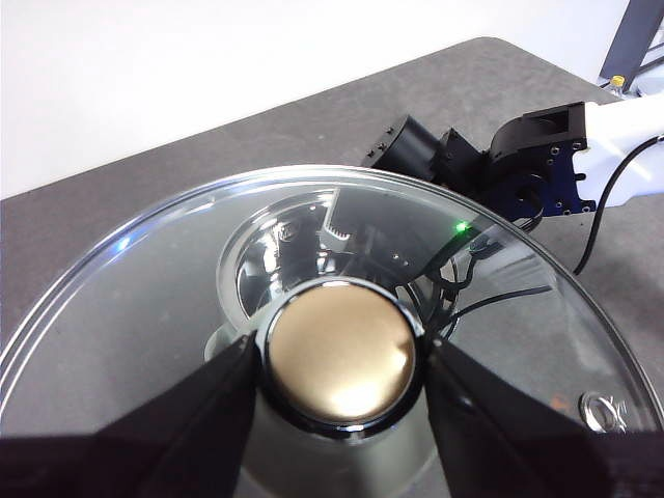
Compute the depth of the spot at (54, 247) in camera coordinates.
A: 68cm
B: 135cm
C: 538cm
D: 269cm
A: 68cm

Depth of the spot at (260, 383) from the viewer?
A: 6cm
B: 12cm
B: 12cm

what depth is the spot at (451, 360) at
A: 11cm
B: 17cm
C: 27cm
A: 11cm

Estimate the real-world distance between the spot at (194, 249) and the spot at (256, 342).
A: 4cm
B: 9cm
B: 9cm

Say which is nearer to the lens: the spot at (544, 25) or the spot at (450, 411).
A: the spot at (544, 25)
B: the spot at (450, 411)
B: the spot at (450, 411)

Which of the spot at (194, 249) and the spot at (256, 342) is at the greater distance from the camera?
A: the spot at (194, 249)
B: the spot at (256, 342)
A: the spot at (194, 249)

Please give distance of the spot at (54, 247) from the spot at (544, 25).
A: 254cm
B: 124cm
B: 124cm

